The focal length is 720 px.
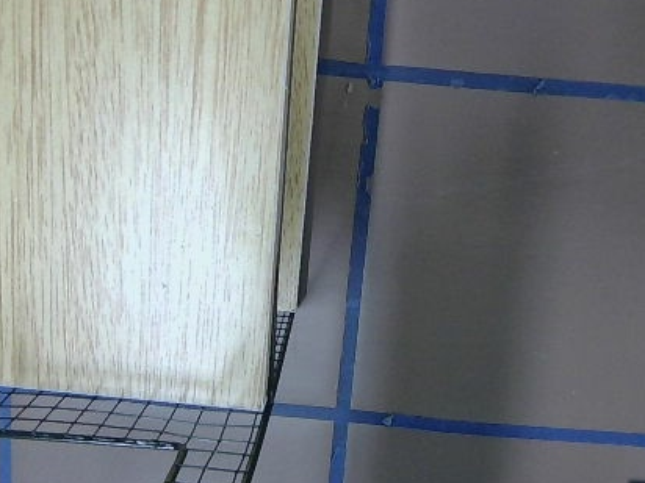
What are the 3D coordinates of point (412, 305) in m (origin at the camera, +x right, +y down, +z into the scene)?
(0.061, 0.044, 0.492)

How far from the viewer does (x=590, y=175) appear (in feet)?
1.53

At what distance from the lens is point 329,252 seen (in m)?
0.49

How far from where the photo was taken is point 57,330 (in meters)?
0.34

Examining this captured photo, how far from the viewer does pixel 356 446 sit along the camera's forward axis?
518 mm

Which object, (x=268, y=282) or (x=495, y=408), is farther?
(x=495, y=408)

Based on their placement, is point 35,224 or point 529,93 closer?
point 35,224

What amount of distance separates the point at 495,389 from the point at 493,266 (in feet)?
0.29

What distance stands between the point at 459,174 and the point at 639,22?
144 millimetres

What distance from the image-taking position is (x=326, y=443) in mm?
518

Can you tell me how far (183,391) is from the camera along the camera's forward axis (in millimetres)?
366

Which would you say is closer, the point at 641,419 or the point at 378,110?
the point at 378,110

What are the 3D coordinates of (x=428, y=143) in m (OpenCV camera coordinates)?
(0.068, -0.064, 0.466)

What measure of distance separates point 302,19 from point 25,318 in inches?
8.94

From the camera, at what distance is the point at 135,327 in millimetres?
341

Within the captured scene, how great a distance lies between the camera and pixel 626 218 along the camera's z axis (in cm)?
47.1

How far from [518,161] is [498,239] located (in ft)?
0.17

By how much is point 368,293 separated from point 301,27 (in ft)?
0.59

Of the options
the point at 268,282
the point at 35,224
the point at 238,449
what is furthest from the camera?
the point at 238,449

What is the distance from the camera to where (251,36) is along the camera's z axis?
321 millimetres

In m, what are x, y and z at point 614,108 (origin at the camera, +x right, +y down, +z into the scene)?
(0.186, -0.085, 0.456)

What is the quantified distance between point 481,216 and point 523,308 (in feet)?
0.23

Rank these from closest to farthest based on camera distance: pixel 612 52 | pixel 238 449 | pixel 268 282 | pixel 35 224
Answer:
1. pixel 35 224
2. pixel 268 282
3. pixel 612 52
4. pixel 238 449
